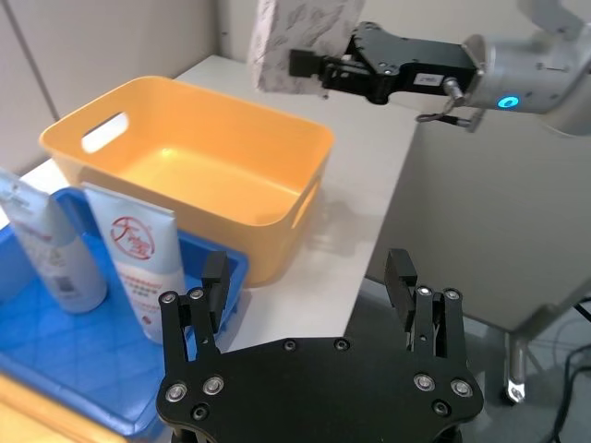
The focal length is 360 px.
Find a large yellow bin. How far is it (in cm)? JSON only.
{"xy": [233, 163], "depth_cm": 57.4}
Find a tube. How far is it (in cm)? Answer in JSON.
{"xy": [138, 230], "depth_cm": 27.0}
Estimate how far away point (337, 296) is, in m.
0.446
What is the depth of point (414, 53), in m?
0.281
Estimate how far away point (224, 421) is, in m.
0.095
